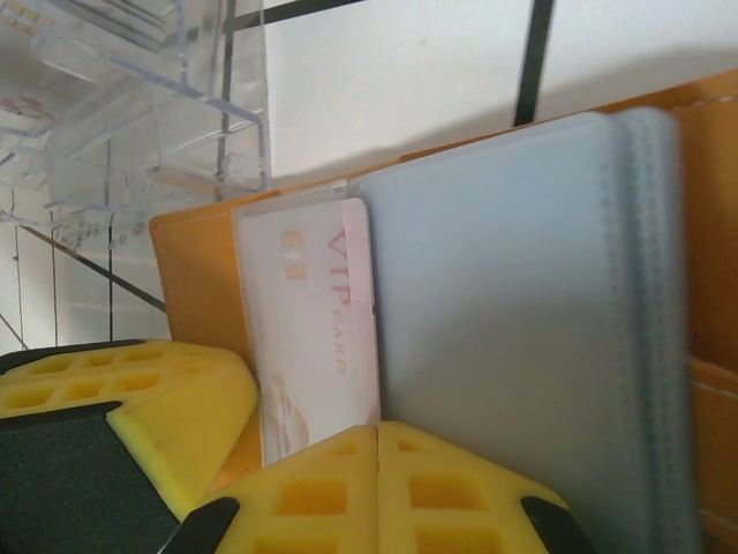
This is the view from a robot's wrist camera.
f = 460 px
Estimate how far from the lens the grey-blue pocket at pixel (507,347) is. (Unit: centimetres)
6.9

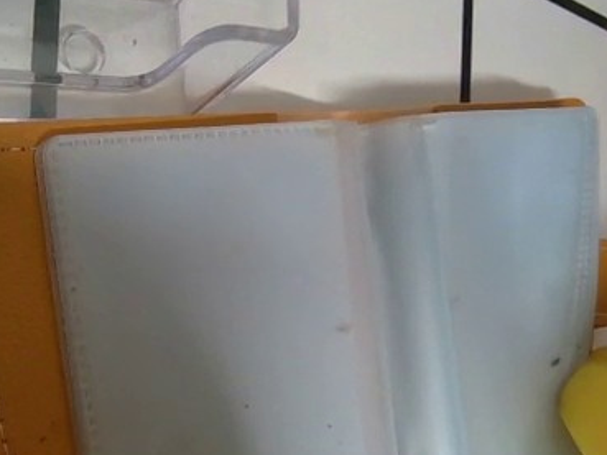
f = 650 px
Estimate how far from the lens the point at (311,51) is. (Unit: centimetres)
13.3

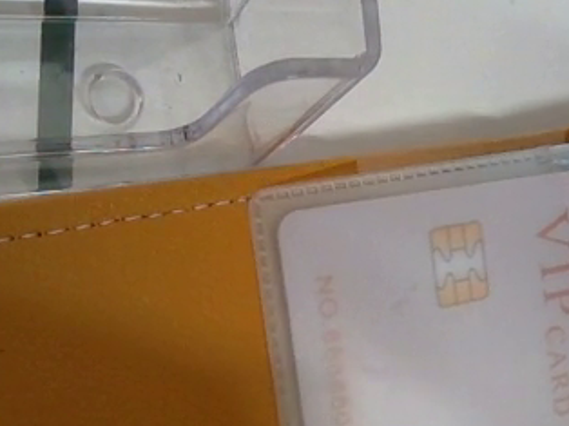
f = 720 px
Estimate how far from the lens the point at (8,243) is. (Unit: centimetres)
7.9

